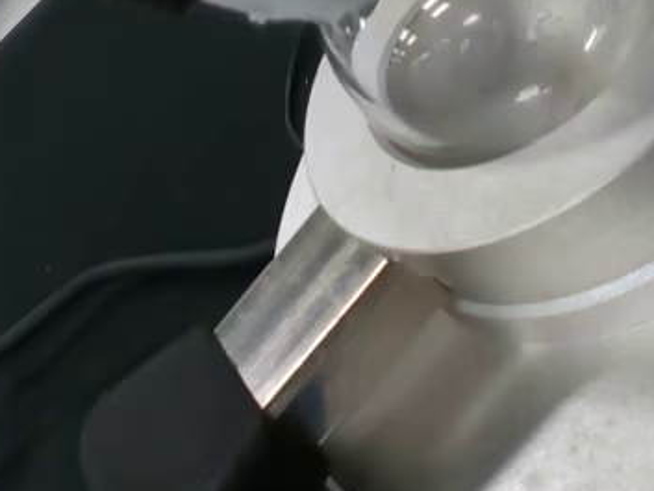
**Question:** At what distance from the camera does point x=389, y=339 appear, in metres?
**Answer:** That's 0.168 m.

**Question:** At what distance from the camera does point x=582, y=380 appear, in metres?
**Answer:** That's 0.157 m.

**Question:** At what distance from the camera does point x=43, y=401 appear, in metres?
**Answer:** That's 0.424 m.

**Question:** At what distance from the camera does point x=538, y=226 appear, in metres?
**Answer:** That's 0.143 m.

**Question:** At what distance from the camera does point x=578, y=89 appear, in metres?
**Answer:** That's 0.149 m.

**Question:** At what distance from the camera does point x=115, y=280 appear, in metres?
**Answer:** That's 0.436 m.

